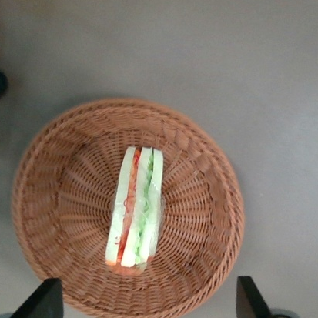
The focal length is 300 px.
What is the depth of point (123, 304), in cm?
41.1
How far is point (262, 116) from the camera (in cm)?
38.6
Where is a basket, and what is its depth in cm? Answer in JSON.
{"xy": [63, 225], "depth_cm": 42.7}
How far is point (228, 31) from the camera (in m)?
0.369
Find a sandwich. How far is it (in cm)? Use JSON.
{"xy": [137, 208], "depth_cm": 32.9}
